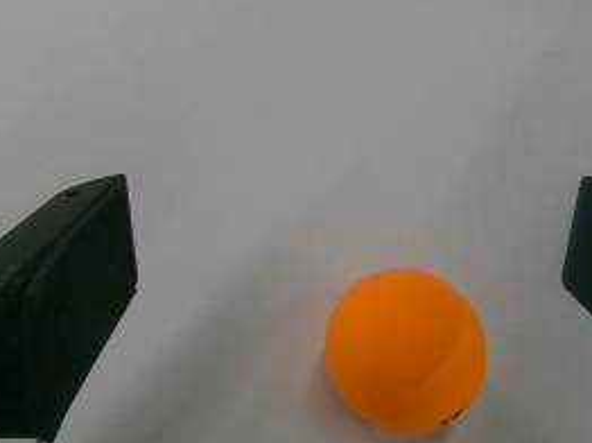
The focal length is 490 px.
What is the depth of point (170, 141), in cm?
17.4
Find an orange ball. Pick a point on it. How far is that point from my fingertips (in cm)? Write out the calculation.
Where the fingertips would meet: pixel (342, 220), depth ≈ 11.2 cm
Orange ball: pixel (405, 353), depth ≈ 10.9 cm
Ahead = object depth - fingertip depth = 10.9 - 11.2 = -0.3 cm
Right of the fingertips ≈ 1.4 cm
Down from the fingertips ≈ 3.0 cm
Straight-line distance = √(ahead² + right² + down²) = √((-0.3)² + 1.4² + 3.0²) = 3.3 cm
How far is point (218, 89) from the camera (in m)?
0.191
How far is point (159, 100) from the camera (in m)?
0.183
